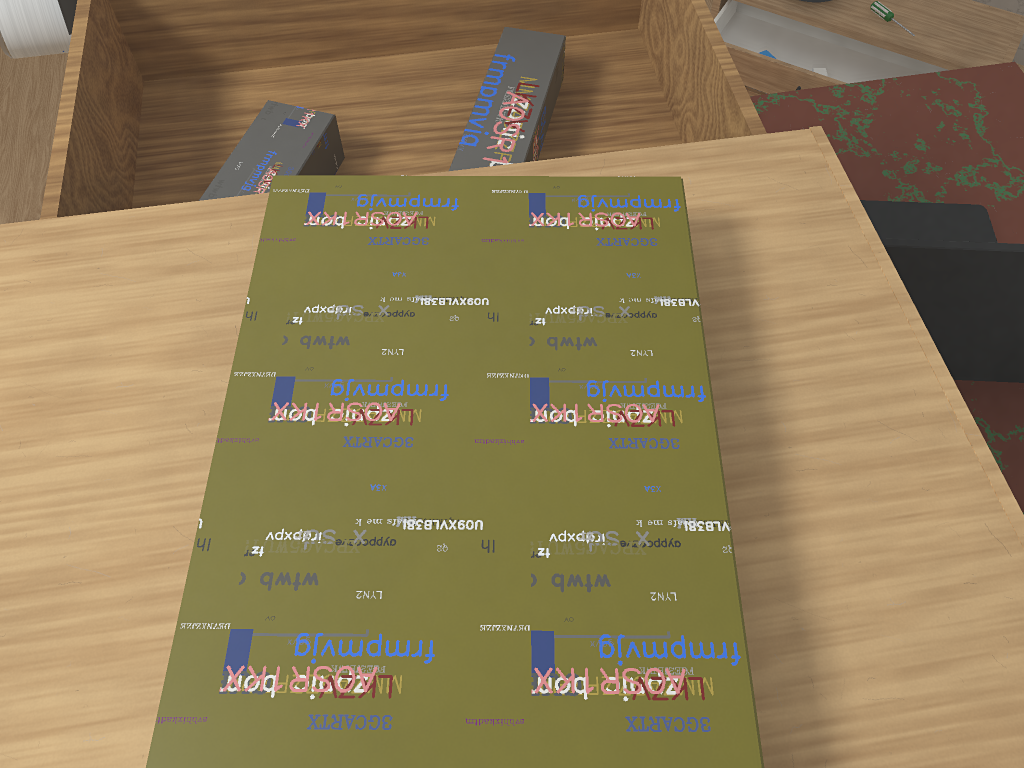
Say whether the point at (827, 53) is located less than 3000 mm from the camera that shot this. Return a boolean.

True

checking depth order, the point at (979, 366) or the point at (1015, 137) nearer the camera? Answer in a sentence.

It's the point at (979, 366).

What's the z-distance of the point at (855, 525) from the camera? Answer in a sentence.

It's 309 mm away.

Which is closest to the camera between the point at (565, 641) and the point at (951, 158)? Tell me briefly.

The point at (565, 641), by the look of it.

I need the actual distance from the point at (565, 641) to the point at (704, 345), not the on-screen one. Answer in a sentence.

I'd say 120 mm.

